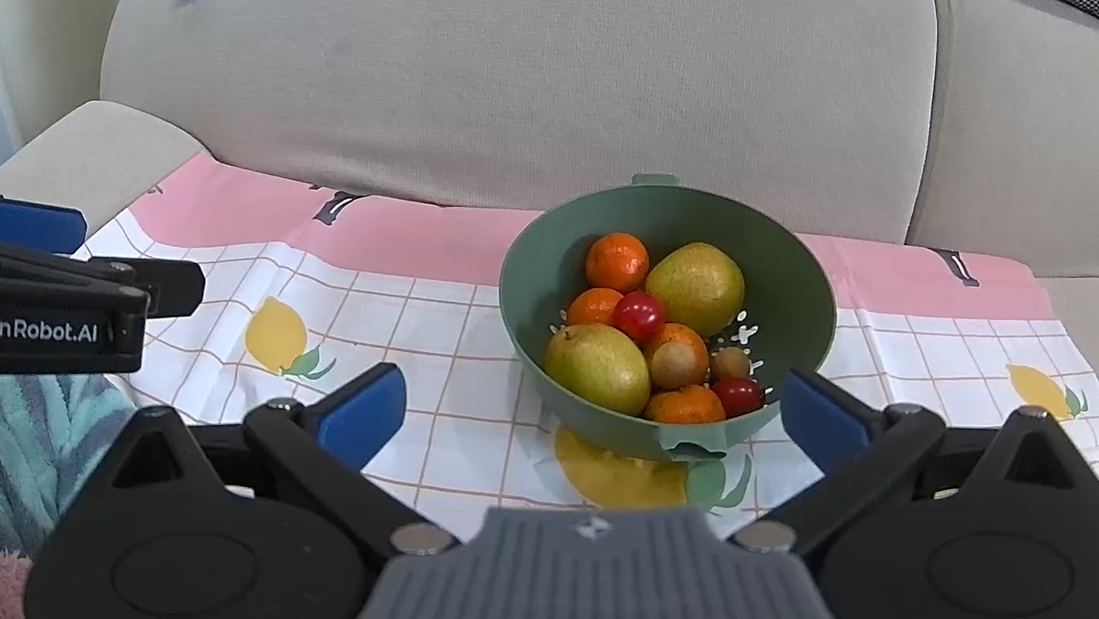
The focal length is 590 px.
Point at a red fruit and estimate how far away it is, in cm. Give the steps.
Pixel: (640, 317)
Edge pixels: (619, 300), (660, 331)
Span in pixels = sqrt((660 - 619)**2 + (331 - 300)**2) = 51 px
True span ~ 3.0 cm
Depth = focal length * true span / span in pixels = 590 * 3.0 / 51 = 34.7 cm
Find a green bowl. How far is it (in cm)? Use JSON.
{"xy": [788, 306], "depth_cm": 36.6}
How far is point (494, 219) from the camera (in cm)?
50.7
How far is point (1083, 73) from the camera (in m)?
0.453
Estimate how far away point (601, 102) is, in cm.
49.6
